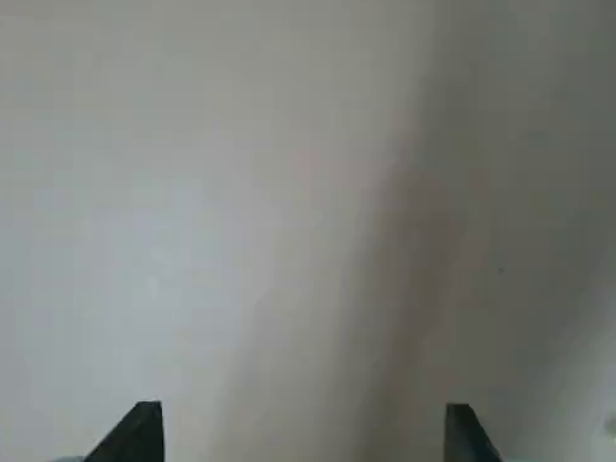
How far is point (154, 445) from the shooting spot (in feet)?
0.438

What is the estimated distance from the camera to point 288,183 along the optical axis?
47.6 centimetres

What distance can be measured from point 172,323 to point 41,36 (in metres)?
0.303

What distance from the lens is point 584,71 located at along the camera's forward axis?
0.455m

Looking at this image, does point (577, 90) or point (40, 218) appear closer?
point (577, 90)

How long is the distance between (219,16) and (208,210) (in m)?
0.184

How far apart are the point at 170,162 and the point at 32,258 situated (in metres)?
0.172

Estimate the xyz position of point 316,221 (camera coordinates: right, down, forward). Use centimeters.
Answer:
(0.8, -0.9, 47.8)

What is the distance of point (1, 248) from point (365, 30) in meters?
0.420

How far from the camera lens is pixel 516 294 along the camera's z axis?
1.556 feet

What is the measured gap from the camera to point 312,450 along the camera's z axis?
498mm

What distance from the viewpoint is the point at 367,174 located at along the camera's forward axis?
18.58 inches

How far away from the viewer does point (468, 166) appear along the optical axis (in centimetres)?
46.7

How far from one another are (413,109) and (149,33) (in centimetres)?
26.3

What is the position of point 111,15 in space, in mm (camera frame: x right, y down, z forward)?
(-185, -204, 472)

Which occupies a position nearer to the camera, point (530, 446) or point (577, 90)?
point (577, 90)

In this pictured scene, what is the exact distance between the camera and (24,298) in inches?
19.59

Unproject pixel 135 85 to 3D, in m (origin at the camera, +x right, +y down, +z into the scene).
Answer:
(-0.165, -0.139, 0.476)

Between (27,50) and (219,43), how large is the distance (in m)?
0.184

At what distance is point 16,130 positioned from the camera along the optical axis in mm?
484
